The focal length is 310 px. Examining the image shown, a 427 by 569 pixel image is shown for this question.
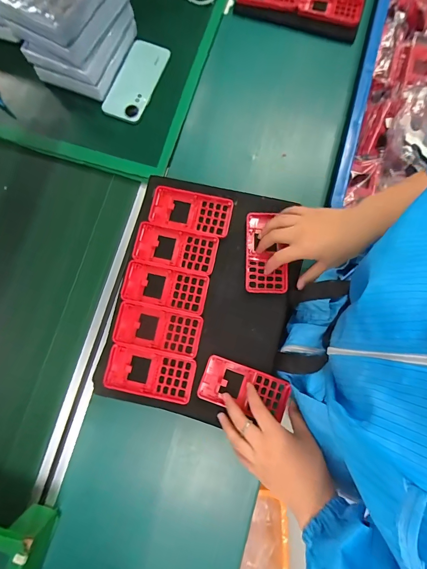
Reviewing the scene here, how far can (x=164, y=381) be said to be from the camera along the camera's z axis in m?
0.444

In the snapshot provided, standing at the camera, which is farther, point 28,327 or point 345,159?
point 28,327

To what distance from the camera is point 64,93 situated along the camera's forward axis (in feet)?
1.909

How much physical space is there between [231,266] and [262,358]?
5.84 inches

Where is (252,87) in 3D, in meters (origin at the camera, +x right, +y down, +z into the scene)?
(0.094, -0.474, 0.745)

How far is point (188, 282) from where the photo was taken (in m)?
0.470

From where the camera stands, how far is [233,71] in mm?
710

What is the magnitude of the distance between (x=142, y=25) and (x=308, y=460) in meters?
0.815

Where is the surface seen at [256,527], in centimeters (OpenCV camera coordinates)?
(11.6, 65.4, 83.5)

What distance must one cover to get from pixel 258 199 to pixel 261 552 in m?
0.894

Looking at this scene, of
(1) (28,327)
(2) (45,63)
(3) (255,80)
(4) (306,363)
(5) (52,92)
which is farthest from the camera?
(3) (255,80)

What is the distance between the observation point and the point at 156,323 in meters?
0.463

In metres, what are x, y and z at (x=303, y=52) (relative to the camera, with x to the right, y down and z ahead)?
(0.191, -0.494, 0.660)

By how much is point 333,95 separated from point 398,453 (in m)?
0.840

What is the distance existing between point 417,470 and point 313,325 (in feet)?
0.773

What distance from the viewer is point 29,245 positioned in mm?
641

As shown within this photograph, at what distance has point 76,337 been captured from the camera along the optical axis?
0.536m

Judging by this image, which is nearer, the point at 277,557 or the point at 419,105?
the point at 419,105

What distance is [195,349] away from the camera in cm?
44.3

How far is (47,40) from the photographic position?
1.563 feet

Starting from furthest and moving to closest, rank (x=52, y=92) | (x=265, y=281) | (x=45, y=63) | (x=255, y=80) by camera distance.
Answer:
1. (x=255, y=80)
2. (x=52, y=92)
3. (x=45, y=63)
4. (x=265, y=281)

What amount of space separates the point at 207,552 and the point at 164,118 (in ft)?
3.009

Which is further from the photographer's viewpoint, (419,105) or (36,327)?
(36,327)
